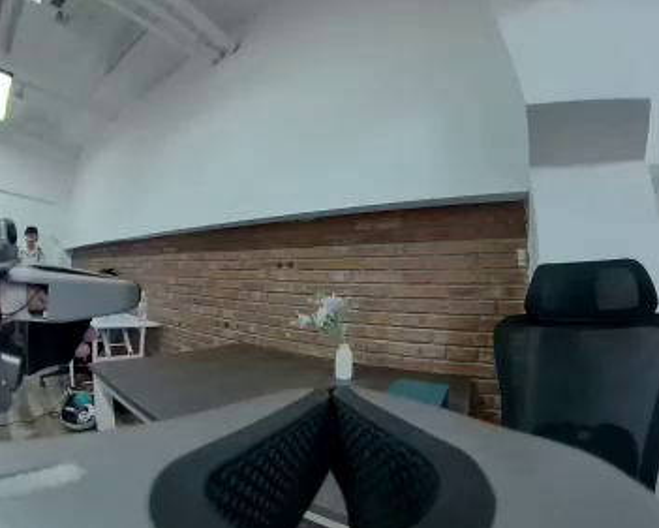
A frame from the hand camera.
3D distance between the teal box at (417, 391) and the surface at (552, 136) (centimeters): 82.2
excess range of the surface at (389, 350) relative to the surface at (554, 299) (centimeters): 49.4
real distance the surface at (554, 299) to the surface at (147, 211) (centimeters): 253.4
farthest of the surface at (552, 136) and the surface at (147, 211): surface at (147, 211)
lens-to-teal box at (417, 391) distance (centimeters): 66.4
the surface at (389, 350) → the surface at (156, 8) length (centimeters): 242.0
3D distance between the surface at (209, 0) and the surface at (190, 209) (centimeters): 169.0
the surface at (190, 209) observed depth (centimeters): 169.4
